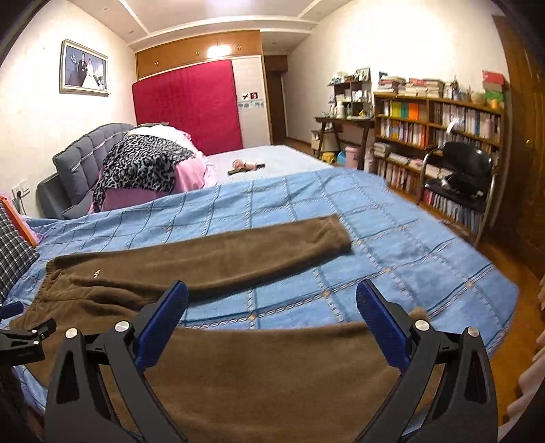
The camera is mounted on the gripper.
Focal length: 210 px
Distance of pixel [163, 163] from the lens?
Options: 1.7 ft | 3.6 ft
3.6 ft

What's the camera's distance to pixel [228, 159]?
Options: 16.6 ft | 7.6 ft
7.6 ft

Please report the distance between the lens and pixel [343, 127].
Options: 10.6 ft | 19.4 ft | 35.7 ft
10.6 ft

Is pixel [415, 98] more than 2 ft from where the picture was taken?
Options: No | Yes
Yes

